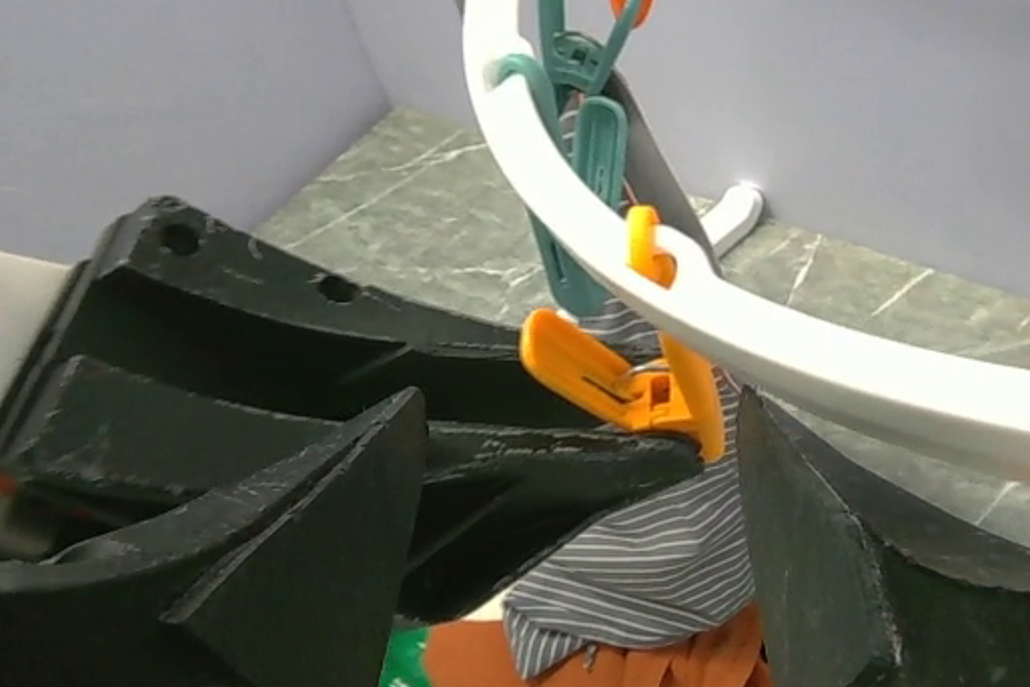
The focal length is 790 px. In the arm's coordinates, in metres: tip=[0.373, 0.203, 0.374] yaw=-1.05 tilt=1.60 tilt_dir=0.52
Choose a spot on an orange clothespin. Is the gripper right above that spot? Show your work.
Orange clothespin: pixel (676, 397)
Spot straight below the gripper: (598, 460)
Error right in the picture: about 0.018 m
Error up in the picture: about 0.011 m
Picture right, in the arm's axes = (cos(yaw), sin(yaw)) = (cos(-1.05), sin(-1.05)) = (0.498, -0.867)
Picture up, in the arm's axes = (-sin(yaw), cos(yaw)) = (0.867, 0.498)
Move = error right * picture right + error up * picture up = 0.018 * (0.498, -0.867) + 0.011 * (0.867, 0.498) = (0.019, -0.010) m
Target = tip + move = (0.373, 0.203) + (0.019, -0.010) = (0.392, 0.193) m
Length of the move = sqrt(0.019^2 + (-0.010)^2) = 0.021 m
Lined up (within 0.02 m)? 0.021 >= 0.02, so no
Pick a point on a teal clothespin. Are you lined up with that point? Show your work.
Teal clothespin: pixel (600, 139)
Spot straight below the gripper: (598, 460)
Error right in the picture: about 0.005 m
Error up in the picture: about 0.080 m
Picture right, in the arm's axes = (cos(yaw), sin(yaw)) = (cos(-1.05), sin(-1.05)) = (0.498, -0.867)
Picture up, in the arm's axes = (-sin(yaw), cos(yaw)) = (0.867, 0.498)
Move = error right * picture right + error up * picture up = 0.005 * (0.498, -0.867) + 0.080 * (0.867, 0.498) = (0.072, 0.036) m
Target = tip + move = (0.373, 0.203) + (0.072, 0.036) = (0.445, 0.239) m
Length of the move = sqrt(0.072^2 + 0.036^2) = 0.080 m
Lined up (within 0.02 m)? 0.080 >= 0.02, so no
